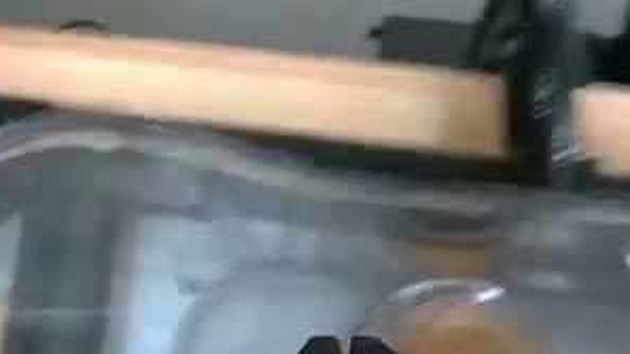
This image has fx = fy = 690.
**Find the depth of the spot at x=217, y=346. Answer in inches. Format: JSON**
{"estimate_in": 7.4}

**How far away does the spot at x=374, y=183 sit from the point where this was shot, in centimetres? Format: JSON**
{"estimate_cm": 17.8}

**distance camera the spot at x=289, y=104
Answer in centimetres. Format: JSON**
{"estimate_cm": 19.2}

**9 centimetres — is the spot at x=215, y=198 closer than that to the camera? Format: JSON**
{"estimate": false}

